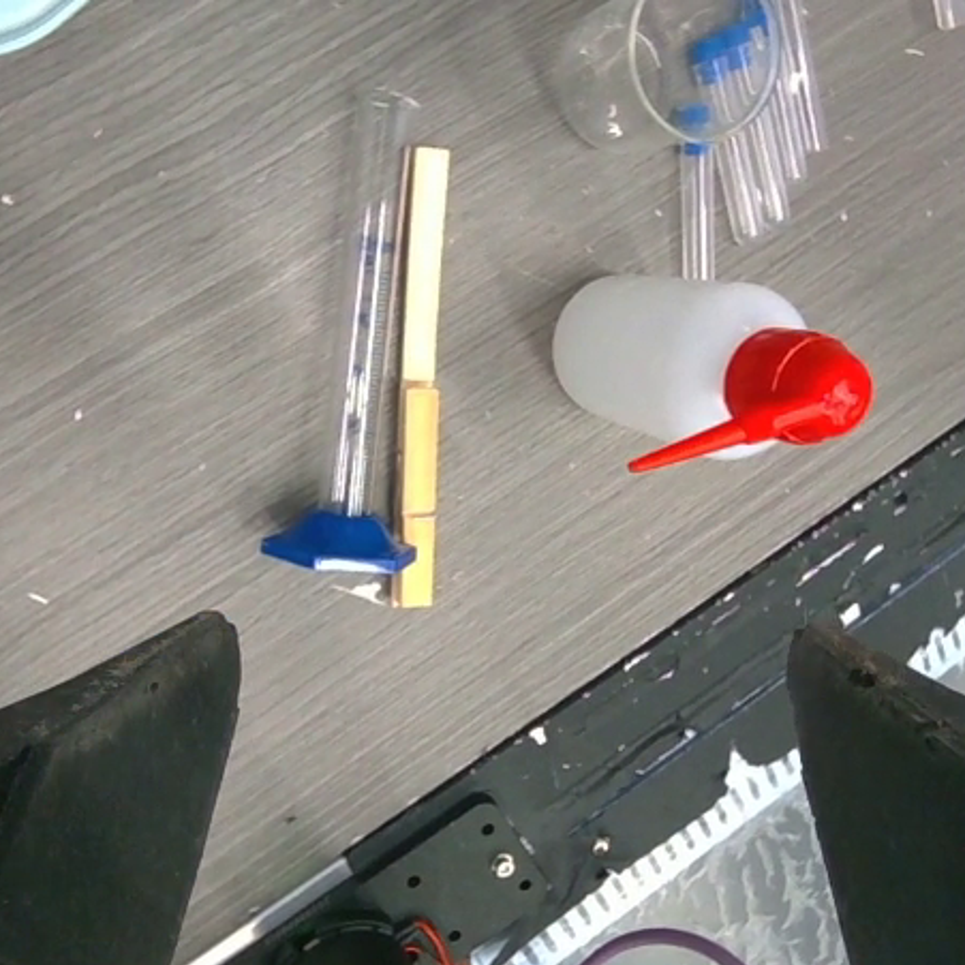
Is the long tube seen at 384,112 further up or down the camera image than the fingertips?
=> Up.
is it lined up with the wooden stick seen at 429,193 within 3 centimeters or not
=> No.
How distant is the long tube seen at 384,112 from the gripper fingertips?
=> Around 25.0 centimeters.
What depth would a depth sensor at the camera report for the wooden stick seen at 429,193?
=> Around 33.7 centimeters.
